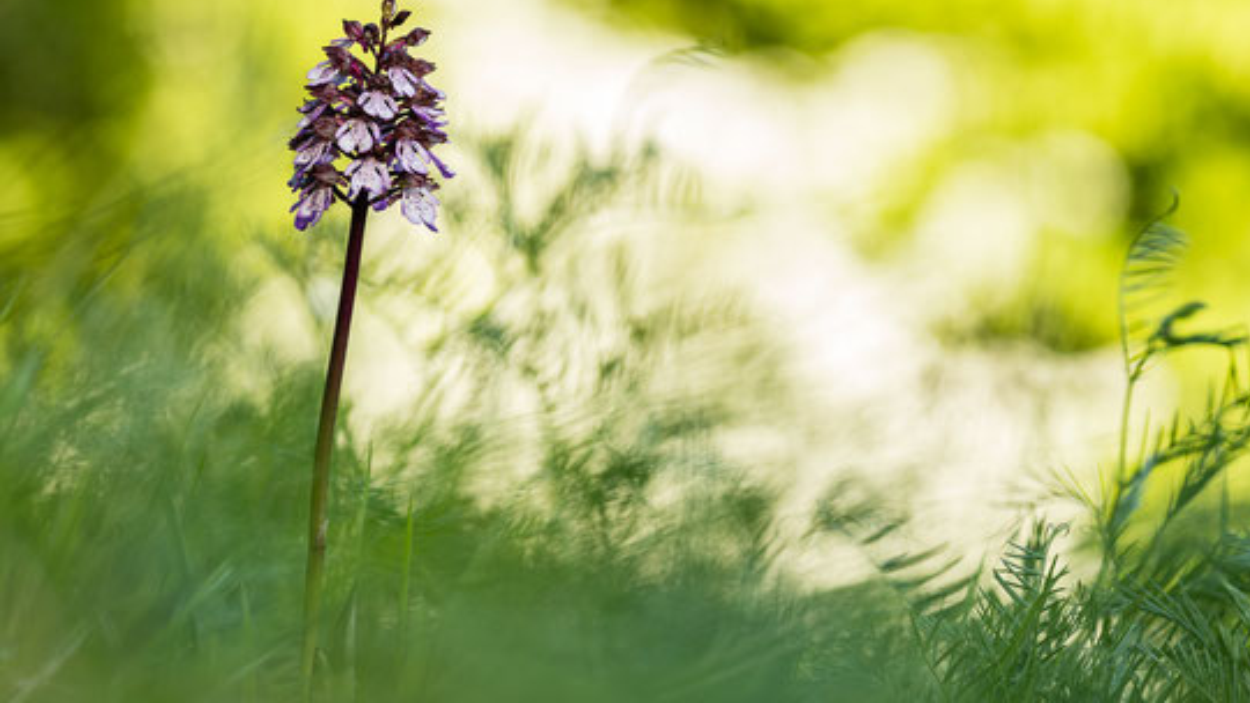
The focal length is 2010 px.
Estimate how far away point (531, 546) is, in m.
1.19
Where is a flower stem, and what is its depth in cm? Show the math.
Pixel: (329, 442)
Edge pixels: (306, 697), (357, 197)
Apparent size = √((357 − 306)² + (697 − 197)²) = 503 px
Real size ≈ 23.0 cm
Depth = focal length × real size / apparent size = 2010 × 23.0 / 503 = 91.9 cm
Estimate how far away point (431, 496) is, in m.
1.22
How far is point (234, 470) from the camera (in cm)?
122.7
